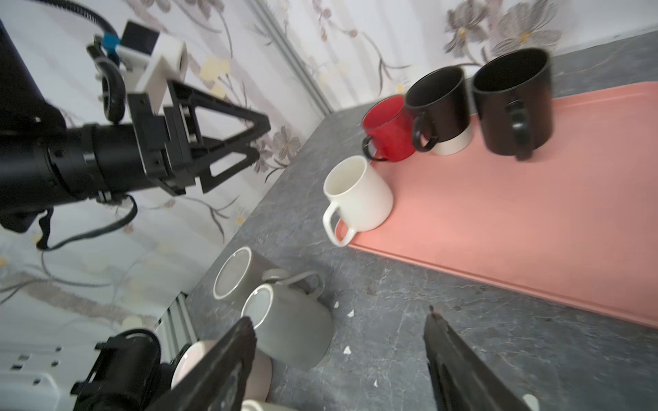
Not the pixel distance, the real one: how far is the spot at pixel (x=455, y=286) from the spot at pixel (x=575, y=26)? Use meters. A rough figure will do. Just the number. 0.46
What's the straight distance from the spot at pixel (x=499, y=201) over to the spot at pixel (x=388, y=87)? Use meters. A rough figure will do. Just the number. 0.50
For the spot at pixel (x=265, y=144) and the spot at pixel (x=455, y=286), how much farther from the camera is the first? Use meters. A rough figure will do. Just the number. 0.51
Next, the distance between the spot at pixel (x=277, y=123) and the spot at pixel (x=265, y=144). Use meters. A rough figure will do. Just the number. 0.08
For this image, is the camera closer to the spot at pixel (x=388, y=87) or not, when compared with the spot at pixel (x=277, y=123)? Yes
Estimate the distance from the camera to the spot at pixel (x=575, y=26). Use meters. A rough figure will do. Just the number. 0.39
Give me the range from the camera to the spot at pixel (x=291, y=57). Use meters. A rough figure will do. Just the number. 0.78
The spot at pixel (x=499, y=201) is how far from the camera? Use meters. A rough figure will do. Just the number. 0.29
